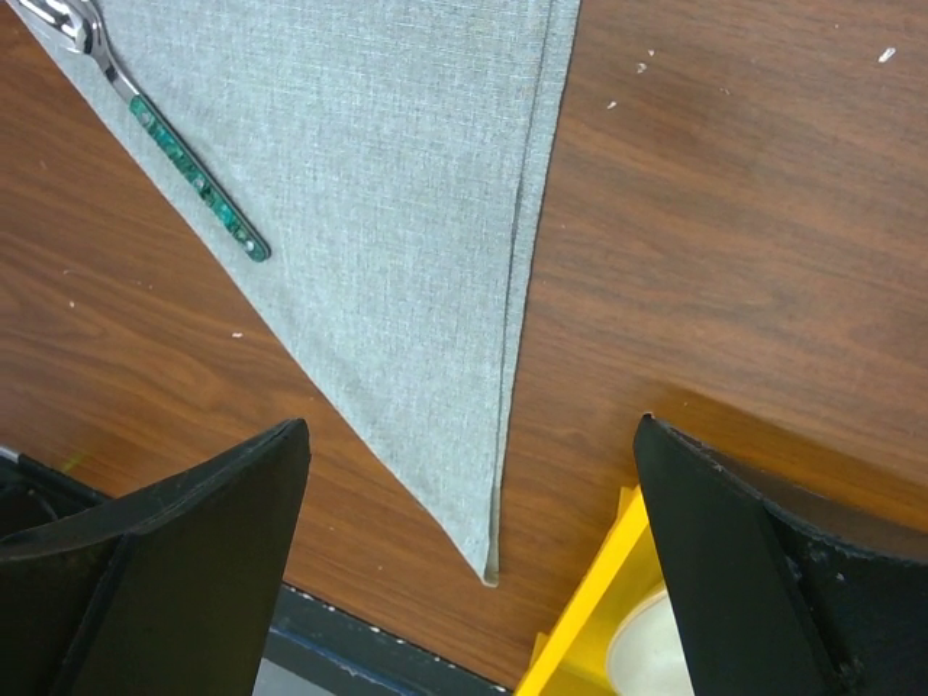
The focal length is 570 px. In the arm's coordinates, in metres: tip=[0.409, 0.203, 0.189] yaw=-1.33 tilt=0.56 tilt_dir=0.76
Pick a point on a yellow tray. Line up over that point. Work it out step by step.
Yellow tray: pixel (619, 554)
Where the gripper would land: (569, 270)
Offset right in the picture: about 0.043 m
Offset up in the picture: about -0.132 m
Picture right, in the arm's axes = (cos(yaw), sin(yaw)) = (cos(-1.33), sin(-1.33)) = (0.238, -0.971)
Picture up, in the arm's axes = (-sin(yaw), cos(yaw)) = (0.971, 0.238)
Move = offset right * picture right + offset up * picture up = 0.043 * (0.238, -0.971) + (-0.132) * (0.971, 0.238) = (-0.118, -0.073) m
Target = tip + move = (0.409, 0.203) + (-0.118, -0.073) = (0.291, 0.130) m
Length of the move = sqrt((-0.118)^2 + (-0.073)^2) = 0.139 m
Lined up already (within 0.02 m)? 0.139 >= 0.02, so no
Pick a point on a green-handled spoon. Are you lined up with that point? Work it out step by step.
Green-handled spoon: pixel (79, 25)
Where the gripper would land: (569, 270)
Offset right in the picture: about -0.292 m
Offset up in the picture: about 0.125 m
Picture right, in the arm's axes = (cos(yaw), sin(yaw)) = (cos(-1.33), sin(-1.33)) = (0.238, -0.971)
Picture up, in the arm's axes = (-sin(yaw), cos(yaw)) = (0.971, 0.238)
Move = offset right * picture right + offset up * picture up = -0.292 * (0.238, -0.971) + 0.125 * (0.971, 0.238) = (0.052, 0.313) m
Target = tip + move = (0.409, 0.203) + (0.052, 0.313) = (0.461, 0.516) m
Length of the move = sqrt(0.052^2 + 0.313^2) = 0.317 m
Lined up (within 0.02 m)? 0.317 >= 0.02, so no
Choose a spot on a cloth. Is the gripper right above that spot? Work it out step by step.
Cloth: pixel (374, 131)
Where the gripper would land: (569, 270)
Offset right in the picture: about -0.107 m
Offset up in the picture: about 0.068 m
Picture right, in the arm's axes = (cos(yaw), sin(yaw)) = (cos(-1.33), sin(-1.33)) = (0.238, -0.971)
Picture up, in the arm's axes = (-sin(yaw), cos(yaw)) = (0.971, 0.238)
Move = offset right * picture right + offset up * picture up = -0.107 * (0.238, -0.971) + 0.068 * (0.971, 0.238) = (0.041, 0.120) m
Target = tip + move = (0.409, 0.203) + (0.041, 0.120) = (0.450, 0.323) m
Length of the move = sqrt(0.041^2 + 0.120^2) = 0.127 m
Lined up (within 0.02 m)? 0.127 >= 0.02, so no
